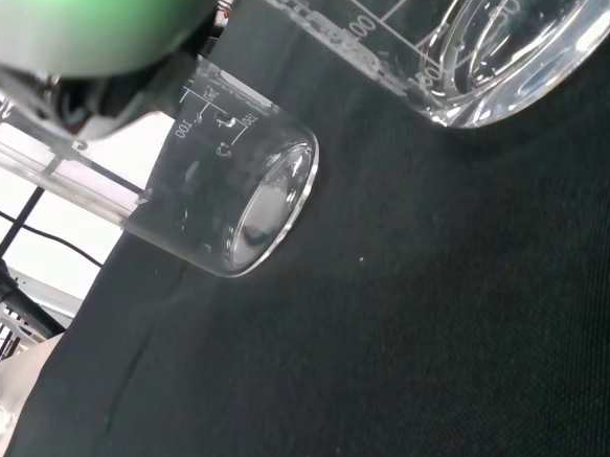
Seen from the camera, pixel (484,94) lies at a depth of 12.9 cm.
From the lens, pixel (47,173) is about 19.0 cm away.
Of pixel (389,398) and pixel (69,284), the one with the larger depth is pixel (69,284).
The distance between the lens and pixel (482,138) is 13.5 cm.
